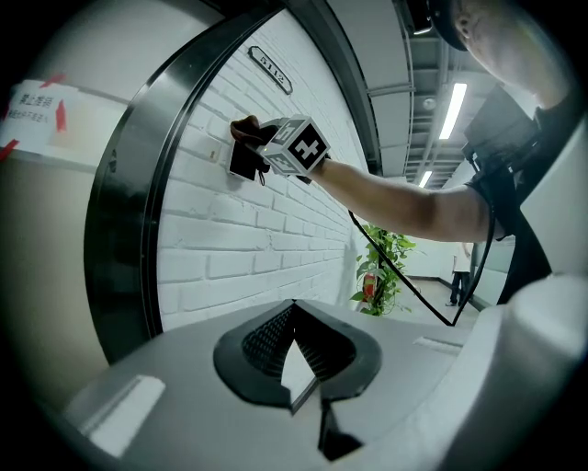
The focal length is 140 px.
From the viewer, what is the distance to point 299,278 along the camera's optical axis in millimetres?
579

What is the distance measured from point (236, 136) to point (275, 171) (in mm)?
113

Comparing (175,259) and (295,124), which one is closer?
(295,124)

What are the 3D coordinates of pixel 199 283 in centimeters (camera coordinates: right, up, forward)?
(-19.9, -10.4, 25.0)

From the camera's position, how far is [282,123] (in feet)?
0.784

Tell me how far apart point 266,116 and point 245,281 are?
0.524 meters

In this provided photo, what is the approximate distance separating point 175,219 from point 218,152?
0.578 feet

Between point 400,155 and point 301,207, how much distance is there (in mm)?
3238

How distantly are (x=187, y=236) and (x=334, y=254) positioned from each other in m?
0.894

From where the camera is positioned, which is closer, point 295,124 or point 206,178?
point 295,124

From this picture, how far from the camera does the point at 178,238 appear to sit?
0.217m

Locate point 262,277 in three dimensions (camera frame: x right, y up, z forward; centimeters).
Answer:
(-9.7, -12.9, 40.0)

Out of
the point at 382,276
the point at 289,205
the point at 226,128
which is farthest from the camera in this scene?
the point at 382,276

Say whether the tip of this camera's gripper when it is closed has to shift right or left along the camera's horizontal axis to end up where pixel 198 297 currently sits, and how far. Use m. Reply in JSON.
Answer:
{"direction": "left", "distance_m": 0.211}

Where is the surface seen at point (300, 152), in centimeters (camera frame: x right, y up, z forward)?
(0.9, 12.0, 18.6)

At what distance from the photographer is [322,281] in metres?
0.803

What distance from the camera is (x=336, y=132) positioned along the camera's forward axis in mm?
1014

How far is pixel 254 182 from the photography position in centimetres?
36.5

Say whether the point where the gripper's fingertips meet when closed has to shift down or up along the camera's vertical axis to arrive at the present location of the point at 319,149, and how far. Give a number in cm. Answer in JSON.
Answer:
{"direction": "up", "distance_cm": 18.6}

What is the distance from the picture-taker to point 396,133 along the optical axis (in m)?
1.763

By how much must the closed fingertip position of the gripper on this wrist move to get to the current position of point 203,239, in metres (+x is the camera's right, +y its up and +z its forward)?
(-0.197, 0.042, 0.149)

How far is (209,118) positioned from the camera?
23.4cm

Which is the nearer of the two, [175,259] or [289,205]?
[175,259]

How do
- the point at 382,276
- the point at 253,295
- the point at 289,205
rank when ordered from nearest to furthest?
the point at 253,295 < the point at 289,205 < the point at 382,276

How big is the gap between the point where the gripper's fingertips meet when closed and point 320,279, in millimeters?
701

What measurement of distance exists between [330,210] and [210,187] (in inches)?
28.25

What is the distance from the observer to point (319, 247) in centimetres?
73.1
